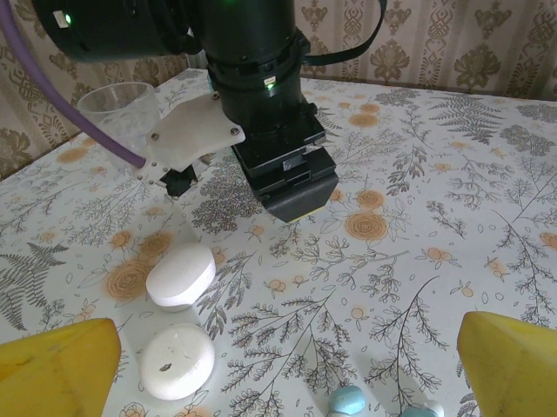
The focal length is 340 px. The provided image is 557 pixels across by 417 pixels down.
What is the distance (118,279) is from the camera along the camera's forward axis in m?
0.297

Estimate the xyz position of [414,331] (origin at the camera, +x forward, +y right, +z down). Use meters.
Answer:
(0.243, 0.096, 0.088)

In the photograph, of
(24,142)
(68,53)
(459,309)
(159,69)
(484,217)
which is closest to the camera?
(68,53)

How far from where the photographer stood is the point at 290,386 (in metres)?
0.221

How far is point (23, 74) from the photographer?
44.1 cm

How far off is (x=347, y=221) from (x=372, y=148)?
14.0cm

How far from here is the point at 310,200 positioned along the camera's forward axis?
0.263 meters

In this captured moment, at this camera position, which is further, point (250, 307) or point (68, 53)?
point (250, 307)

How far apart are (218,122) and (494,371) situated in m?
0.204

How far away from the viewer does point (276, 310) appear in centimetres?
26.3

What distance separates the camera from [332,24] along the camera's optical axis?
59.8 centimetres

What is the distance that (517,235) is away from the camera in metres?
0.304

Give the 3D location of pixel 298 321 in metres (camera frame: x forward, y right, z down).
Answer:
(0.255, 0.012, 0.085)

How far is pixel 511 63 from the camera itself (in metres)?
0.531

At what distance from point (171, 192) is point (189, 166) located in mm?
26

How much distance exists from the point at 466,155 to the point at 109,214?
41.7cm

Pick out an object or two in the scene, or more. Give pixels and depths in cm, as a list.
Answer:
- earbuds [348, 400]: 20.0 cm

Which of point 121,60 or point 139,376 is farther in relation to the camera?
point 139,376
